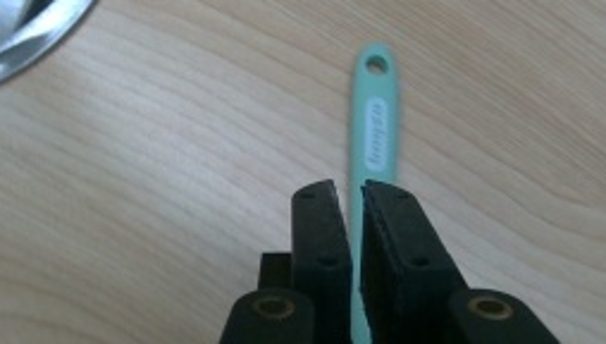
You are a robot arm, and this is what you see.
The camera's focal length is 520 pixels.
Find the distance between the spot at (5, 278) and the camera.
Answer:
about 15.0 cm
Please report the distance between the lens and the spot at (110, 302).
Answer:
about 15.0 cm
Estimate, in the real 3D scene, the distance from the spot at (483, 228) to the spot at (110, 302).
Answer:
about 11.7 cm
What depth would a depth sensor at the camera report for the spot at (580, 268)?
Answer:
about 16.5 cm
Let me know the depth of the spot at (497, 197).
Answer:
about 17.0 cm
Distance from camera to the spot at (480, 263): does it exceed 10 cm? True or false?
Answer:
true
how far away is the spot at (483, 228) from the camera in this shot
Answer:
about 16.6 cm
